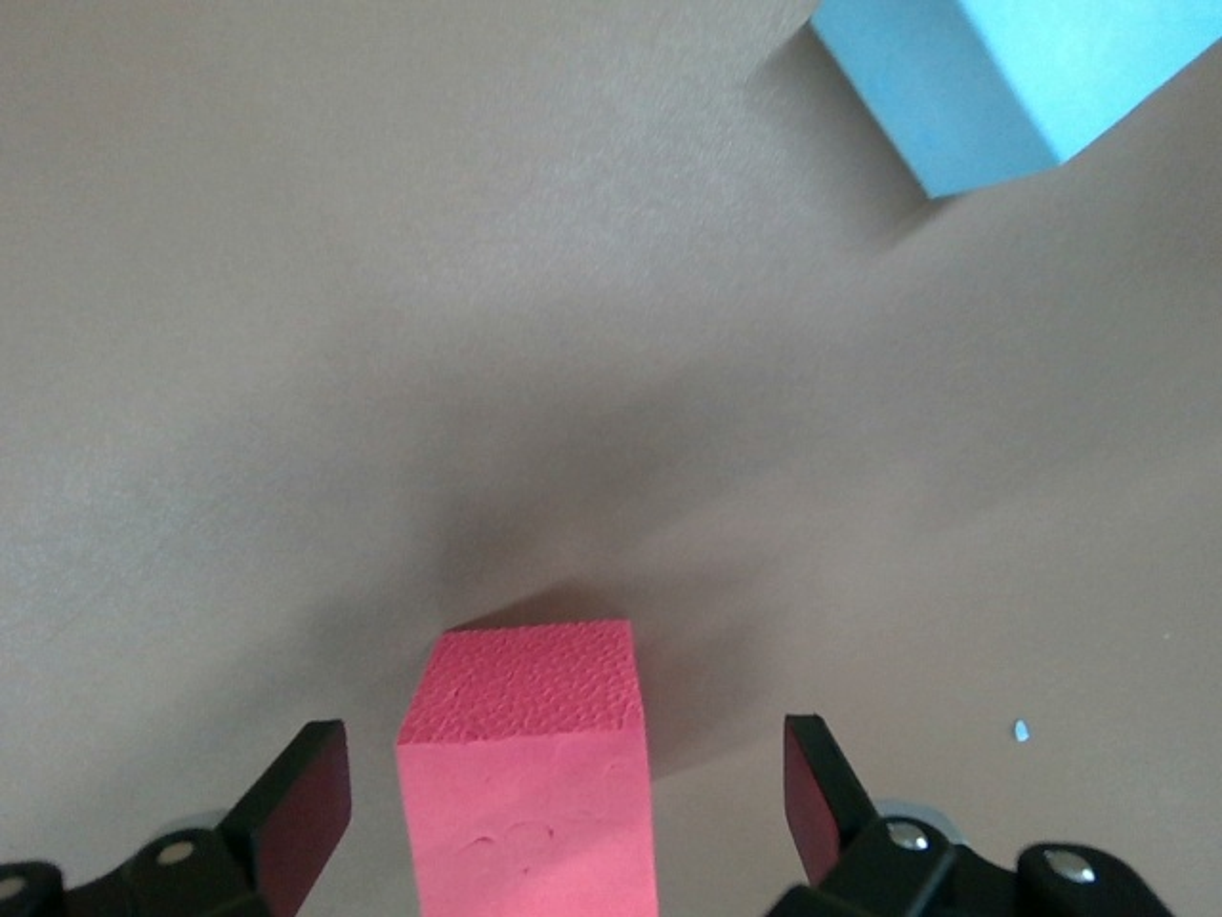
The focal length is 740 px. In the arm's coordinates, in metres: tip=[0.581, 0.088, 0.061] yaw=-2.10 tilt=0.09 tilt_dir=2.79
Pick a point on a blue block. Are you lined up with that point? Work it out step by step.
Blue block: at (986, 90)
Spot straight below the gripper: (574, 611)
Gap right in the picture ≈ 0.091 m
Gap up in the picture ≈ 0.136 m
Picture right, in the arm's axes = (cos(yaw), sin(yaw)) = (cos(-2.10), sin(-2.10)) = (-0.505, -0.863)
Picture up, in the arm's axes = (-sin(yaw), cos(yaw)) = (0.863, -0.505)
Move = gap right × picture right + gap up × picture up = 0.091 × (-0.505, -0.863) + 0.136 × (0.863, -0.505) = (0.071, -0.147) m
Goal = tip + move = (0.581, 0.088) + (0.071, -0.147) = (0.652, -0.059) m
Length of the move = √(0.071² + (-0.147)²) = 0.163 m
Lined up (within 0.02 m)? 0.163 ≥ 0.02, so no
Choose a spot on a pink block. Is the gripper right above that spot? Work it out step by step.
Pink block: at (524, 763)
Spot straight below the gripper: (574, 611)
Gap right in the picture ≈ -0.011 m
Gap up in the picture ≈ -0.015 m
Picture right, in the arm's axes = (cos(yaw), sin(yaw)) = (cos(-2.10), sin(-2.10)) = (-0.505, -0.863)
Picture up, in the arm's axes = (-sin(yaw), cos(yaw)) = (0.863, -0.505)
Move = gap right × picture right + gap up × picture up = -0.011 × (-0.505, -0.863) + (-0.015) × (0.863, -0.505) = (-0.007, 0.017) m
Goal = tip + move = (0.581, 0.088) + (-0.007, 0.017) = (0.574, 0.105) m
Length of the move = √((-0.007)² + 0.017²) = 0.018 m
Lined up (within 0.02 m)? 0.018 < 0.02, so yes
